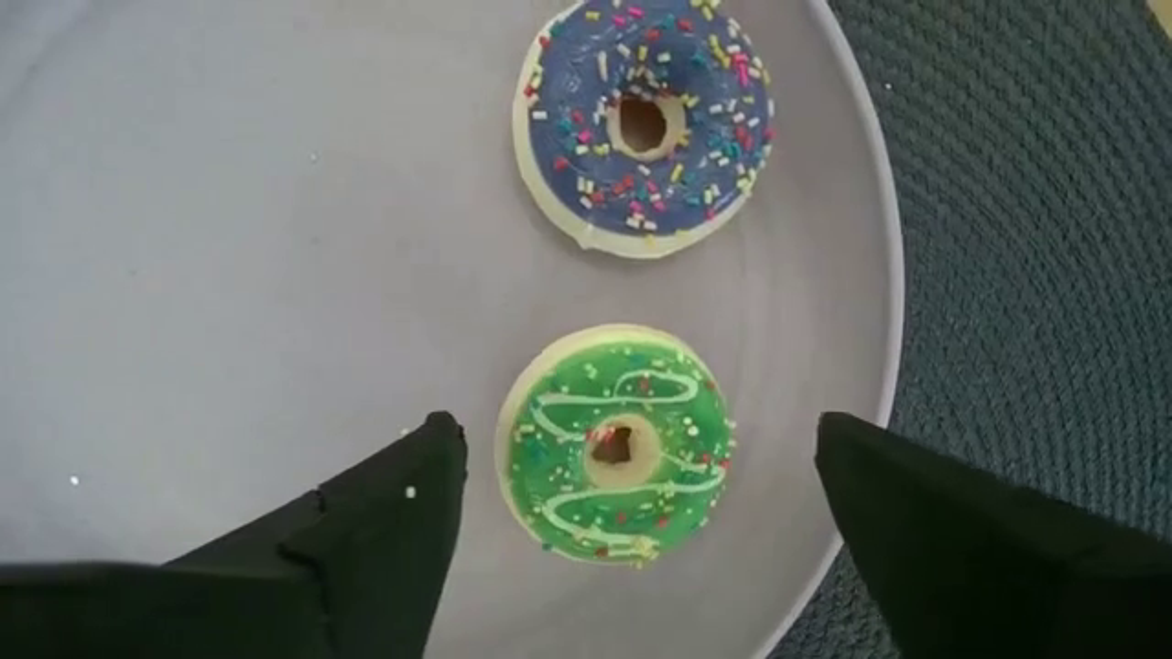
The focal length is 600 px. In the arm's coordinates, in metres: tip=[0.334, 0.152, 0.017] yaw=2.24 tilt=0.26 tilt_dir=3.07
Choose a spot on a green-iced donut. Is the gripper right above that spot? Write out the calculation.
Green-iced donut: at (616, 445)
Where the gripper would land: (642, 433)
Offset right in the picture ≈ -0.004 m
Offset up in the picture ≈ -0.003 m
Picture right, in the arm's axes = (cos(yaw), sin(yaw)) = (cos(2.24), sin(2.24)) = (-0.620, 0.784)
Picture up, in the arm's axes = (-sin(yaw), cos(yaw)) = (-0.784, -0.620)
Move = offset right × picture right + offset up × picture up = -0.004 × (-0.620, 0.784) + (-0.003) × (-0.784, -0.620) = (0.005, -0.001) m
Goal = tip + move = (0.334, 0.152) + (0.005, -0.001) = (0.339, 0.151) m
Distance to move = √(0.005² + (-0.001)²) = 0.005 m
Lined up (within 0.02 m)? 0.005 < 0.02, so yes
